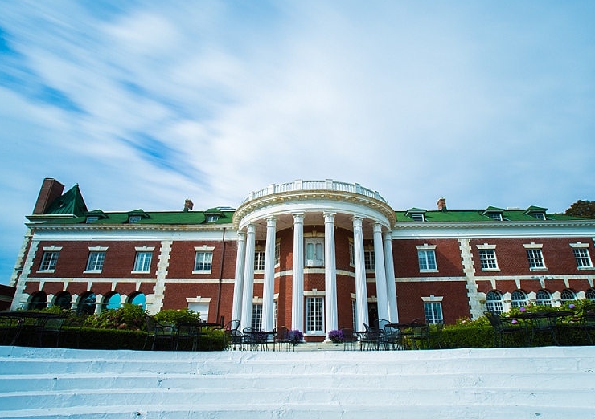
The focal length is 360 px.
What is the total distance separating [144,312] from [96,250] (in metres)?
14.3

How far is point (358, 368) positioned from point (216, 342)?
20.1 feet

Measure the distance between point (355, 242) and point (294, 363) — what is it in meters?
13.6

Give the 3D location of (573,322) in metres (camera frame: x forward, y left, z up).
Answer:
(10.66, -8.61, -3.53)

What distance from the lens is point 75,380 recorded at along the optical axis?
319 inches

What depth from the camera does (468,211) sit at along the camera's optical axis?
32401mm

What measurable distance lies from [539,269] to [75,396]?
1174 inches

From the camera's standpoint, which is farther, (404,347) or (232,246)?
(232,246)

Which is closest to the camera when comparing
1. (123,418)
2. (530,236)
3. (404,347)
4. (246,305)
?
(123,418)

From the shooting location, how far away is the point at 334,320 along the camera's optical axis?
65.8ft

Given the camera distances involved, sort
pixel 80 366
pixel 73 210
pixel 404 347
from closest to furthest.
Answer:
pixel 80 366
pixel 404 347
pixel 73 210

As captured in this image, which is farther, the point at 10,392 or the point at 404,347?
the point at 404,347

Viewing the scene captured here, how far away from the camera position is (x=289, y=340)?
16958 mm

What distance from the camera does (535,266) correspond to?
26.9 meters

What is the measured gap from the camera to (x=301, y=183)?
900 inches

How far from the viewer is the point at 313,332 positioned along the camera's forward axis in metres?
22.6

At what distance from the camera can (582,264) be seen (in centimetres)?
2660

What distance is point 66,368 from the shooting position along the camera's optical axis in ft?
28.4

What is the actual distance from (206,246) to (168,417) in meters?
22.3

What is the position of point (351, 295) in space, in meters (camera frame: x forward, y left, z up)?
(24.69, -3.78, -6.02)

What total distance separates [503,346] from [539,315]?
1720 mm

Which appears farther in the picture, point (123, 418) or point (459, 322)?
point (459, 322)

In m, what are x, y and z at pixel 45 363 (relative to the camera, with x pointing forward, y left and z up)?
(8.73, 5.89, -3.63)
